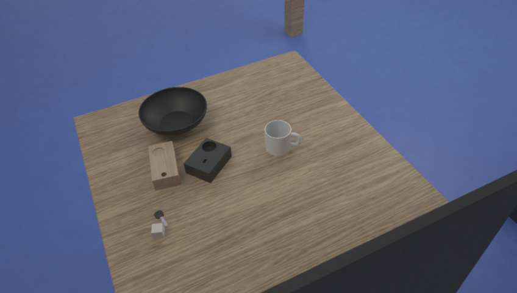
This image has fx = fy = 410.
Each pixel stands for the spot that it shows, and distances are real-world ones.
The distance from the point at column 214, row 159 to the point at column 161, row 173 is 142mm.
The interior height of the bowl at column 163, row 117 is 55mm.
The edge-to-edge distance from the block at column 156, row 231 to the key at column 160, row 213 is 5mm.
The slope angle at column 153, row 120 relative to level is 34°.
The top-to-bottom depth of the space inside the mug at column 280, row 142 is 62mm.
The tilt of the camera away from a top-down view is 44°.
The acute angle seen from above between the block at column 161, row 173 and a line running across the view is 75°.
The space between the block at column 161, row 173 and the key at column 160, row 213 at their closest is 68mm.
